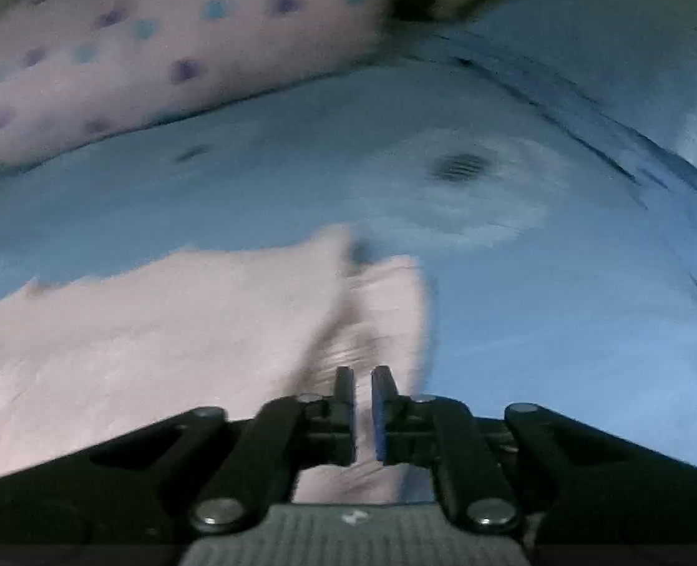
- Out of the quilt located at (161, 48) and the sweater located at (131, 349), which is closer in?
- the sweater
- At what distance from the camera does point (7, 414) appear, in cm?
- 22.3cm
- nearer the camera? point (166, 230) or point (680, 214)
- point (680, 214)
